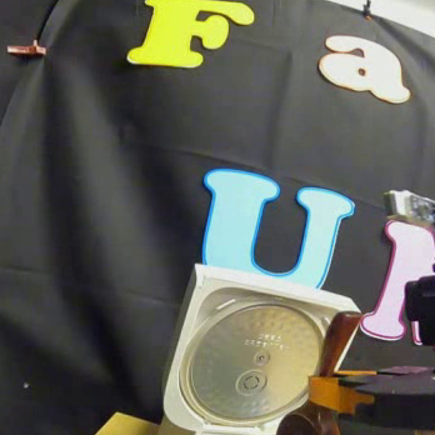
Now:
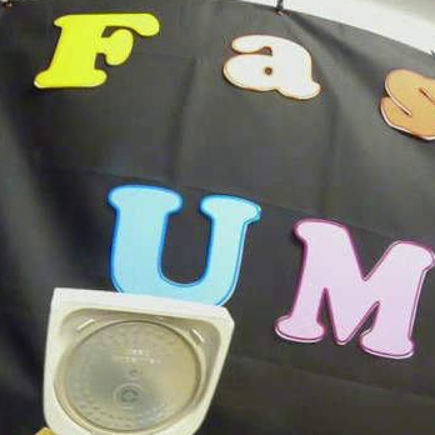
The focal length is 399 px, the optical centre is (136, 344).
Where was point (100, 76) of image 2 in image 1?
[197, 58]
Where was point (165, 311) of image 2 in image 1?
[302, 297]
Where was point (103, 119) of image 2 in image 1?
[200, 101]
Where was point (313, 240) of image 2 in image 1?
[401, 240]
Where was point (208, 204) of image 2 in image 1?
[304, 195]
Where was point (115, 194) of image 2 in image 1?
[212, 177]
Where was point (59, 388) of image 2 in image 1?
[185, 370]
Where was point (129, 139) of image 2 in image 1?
[227, 123]
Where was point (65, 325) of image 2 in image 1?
[206, 303]
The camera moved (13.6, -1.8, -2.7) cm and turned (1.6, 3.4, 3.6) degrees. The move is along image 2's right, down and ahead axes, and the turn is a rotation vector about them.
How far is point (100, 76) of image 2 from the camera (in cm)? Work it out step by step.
In image 1: (197, 58)
Lens distortion: too large to triangulate
Depth ≈ 75.3 cm
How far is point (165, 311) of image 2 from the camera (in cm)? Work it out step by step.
In image 1: (302, 297)
Lens distortion: too large to triangulate
Depth ≈ 48.9 cm
